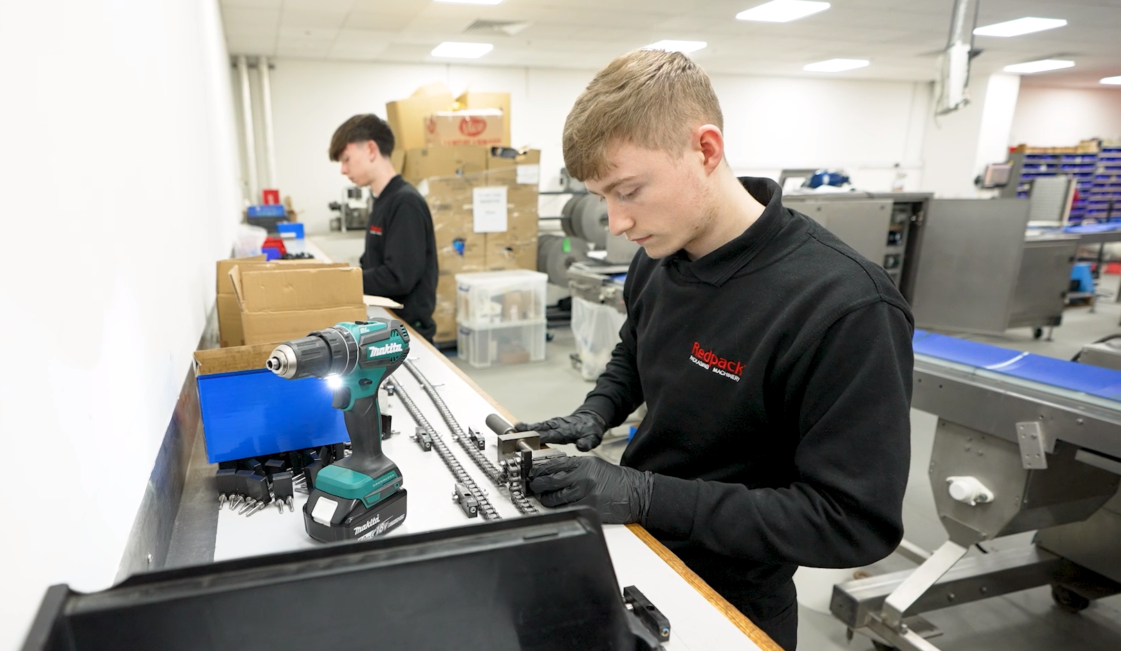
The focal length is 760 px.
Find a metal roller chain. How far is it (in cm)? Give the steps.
Position in the image: (467, 445)
Edge pixels: (404, 360), (527, 512)
Apparent size = √((527 − 404)² + (512 − 360)²) = 196 px
Real size ≈ 28.2 cm
Distance from the camera = focal length × real size / apparent size = 760 × 28.2 / 196 = 109.3 cm
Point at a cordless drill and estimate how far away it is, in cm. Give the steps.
Position in the image: (355, 385)
Edge pixels: (346, 323), (359, 538)
Apparent size = √((359 − 346)² + (538 − 323)²) = 215 px
Real size ≈ 25.4 cm
Distance from the camera = focal length × real size / apparent size = 760 × 25.4 / 215 = 89.8 cm
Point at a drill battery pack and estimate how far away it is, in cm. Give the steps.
Position in the image: (361, 521)
Edge pixels: (308, 535), (406, 508)
Apparent size = √((406 − 308)² + (535 − 508)²) = 102 px
Real size ≈ 11.9 cm
Distance from the camera = focal length × real size / apparent size = 760 × 11.9 / 102 = 88.7 cm
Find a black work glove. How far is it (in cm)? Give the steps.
Position in the image: (594, 488)
Edge pixels: (529, 474), (649, 499)
Apparent size = √((649 − 529)² + (499 − 474)²) = 123 px
Real size ≈ 15.2 cm
Distance from the camera = focal length × real size / apparent size = 760 × 15.2 / 123 = 93.9 cm
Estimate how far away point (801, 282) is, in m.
0.888
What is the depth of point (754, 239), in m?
0.934
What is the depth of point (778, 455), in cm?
94.5
